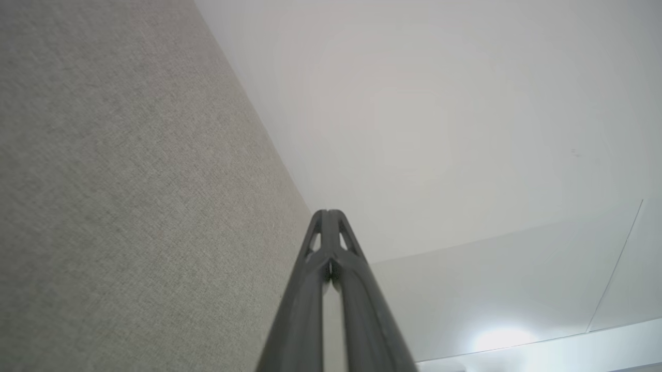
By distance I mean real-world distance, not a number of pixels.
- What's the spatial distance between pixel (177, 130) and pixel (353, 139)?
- 43 cm
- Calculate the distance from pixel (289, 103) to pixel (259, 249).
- 38 cm
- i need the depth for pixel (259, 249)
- 28 cm
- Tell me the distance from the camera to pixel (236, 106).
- 34 cm
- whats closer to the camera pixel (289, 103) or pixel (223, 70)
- pixel (223, 70)
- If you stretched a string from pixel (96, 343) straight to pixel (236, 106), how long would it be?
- 28 cm
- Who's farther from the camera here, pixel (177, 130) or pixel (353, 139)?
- pixel (353, 139)
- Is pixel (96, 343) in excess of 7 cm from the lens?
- yes
